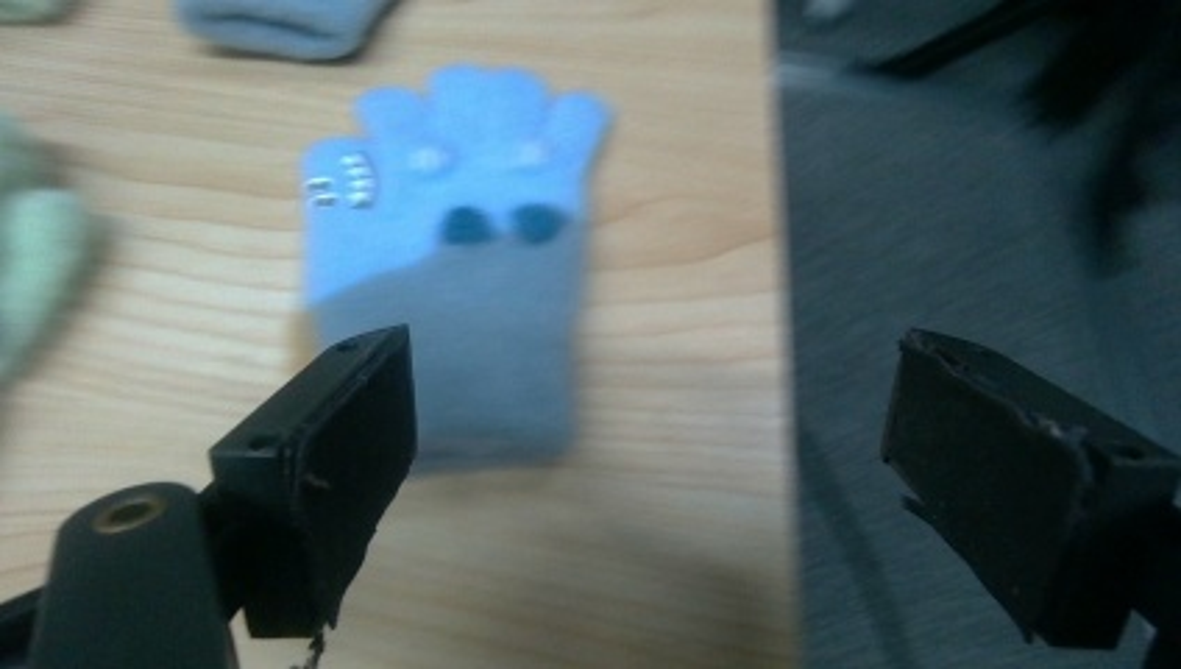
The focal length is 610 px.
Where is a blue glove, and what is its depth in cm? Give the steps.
Location: (444, 196)
Opposite edges: (309, 249), (580, 279)
Span in the image = √((580 − 309)² + (279 − 249)²) = 273 px
Real span ≈ 7.0 cm
Depth = focal length × real span / span in the image = 610 × 7.0 / 273 = 15.6 cm
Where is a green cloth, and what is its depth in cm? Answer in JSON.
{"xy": [45, 227], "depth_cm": 15.5}
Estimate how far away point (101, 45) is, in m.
0.20
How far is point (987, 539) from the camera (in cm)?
7.2
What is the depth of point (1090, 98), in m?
1.05
